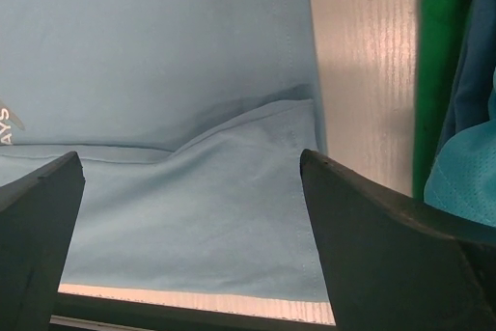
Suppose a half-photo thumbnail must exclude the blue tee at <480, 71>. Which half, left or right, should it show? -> Left
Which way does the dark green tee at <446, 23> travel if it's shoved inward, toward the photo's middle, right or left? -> Left
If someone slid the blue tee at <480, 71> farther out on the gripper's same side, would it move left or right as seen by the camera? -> Right
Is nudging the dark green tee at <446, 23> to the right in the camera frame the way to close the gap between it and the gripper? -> No
